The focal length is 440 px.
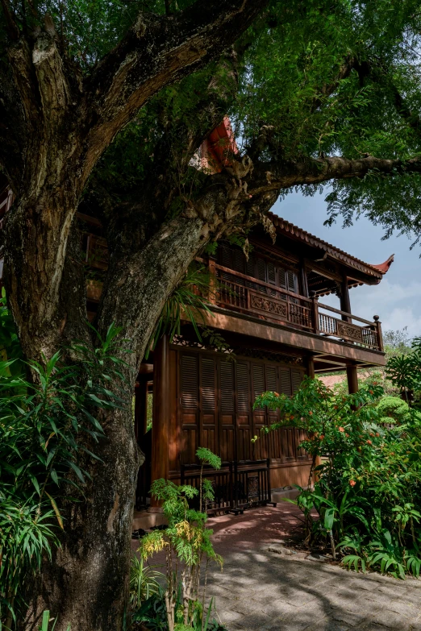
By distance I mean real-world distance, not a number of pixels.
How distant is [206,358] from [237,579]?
5338 millimetres

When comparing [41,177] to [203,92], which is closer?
[41,177]

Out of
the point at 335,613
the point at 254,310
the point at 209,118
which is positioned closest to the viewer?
the point at 335,613

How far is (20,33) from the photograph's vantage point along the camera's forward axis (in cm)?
286

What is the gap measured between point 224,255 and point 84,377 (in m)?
8.22

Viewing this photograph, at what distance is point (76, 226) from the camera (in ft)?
11.6

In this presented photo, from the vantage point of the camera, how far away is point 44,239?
2.71 m

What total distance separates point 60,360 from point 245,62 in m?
4.83

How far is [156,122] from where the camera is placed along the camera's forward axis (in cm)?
493

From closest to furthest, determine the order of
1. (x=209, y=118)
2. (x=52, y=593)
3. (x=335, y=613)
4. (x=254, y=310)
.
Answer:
1. (x=52, y=593)
2. (x=335, y=613)
3. (x=209, y=118)
4. (x=254, y=310)

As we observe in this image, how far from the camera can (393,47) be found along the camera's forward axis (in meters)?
7.64

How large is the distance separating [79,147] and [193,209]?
131cm

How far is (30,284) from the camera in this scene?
2.74m

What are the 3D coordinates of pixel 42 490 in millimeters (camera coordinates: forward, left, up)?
(2336, 889, -925)

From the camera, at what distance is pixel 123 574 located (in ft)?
8.70

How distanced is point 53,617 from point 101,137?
2.85 metres

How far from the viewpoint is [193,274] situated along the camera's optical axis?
437 centimetres

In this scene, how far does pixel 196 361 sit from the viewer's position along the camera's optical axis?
9.27 m

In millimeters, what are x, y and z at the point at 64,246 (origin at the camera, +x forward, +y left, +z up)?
(2818, 929, 442)

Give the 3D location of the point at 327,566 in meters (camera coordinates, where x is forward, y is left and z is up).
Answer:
(4.82, -1.28, -2.75)

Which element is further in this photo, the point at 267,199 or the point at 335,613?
the point at 267,199

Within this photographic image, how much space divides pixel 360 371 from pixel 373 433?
92.5ft
